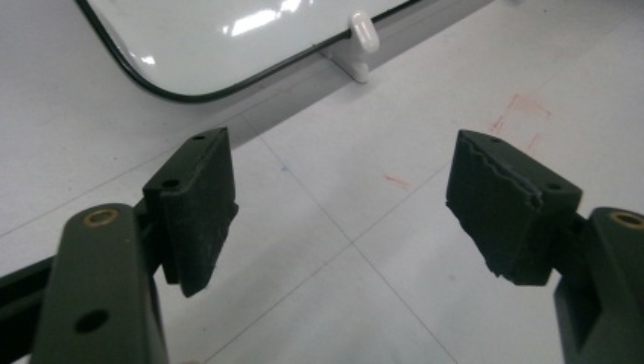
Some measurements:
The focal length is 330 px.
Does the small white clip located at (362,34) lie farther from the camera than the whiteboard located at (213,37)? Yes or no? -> yes
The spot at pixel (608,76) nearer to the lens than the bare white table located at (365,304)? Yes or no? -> no
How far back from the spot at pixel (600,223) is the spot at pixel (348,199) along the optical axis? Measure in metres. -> about 0.094 meters
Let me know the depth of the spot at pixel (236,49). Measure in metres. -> about 0.149 meters
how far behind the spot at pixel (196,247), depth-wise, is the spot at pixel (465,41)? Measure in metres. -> about 0.155 meters
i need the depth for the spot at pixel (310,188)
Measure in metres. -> about 0.163 meters
